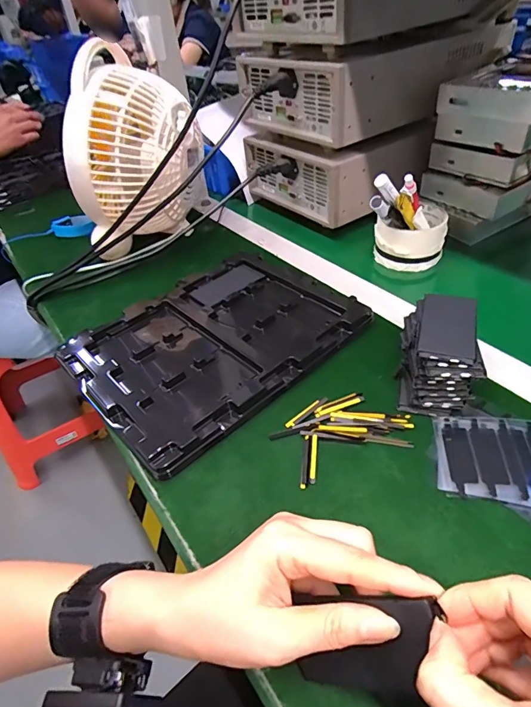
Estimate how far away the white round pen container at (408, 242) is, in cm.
54.0
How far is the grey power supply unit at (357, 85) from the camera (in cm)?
61.3
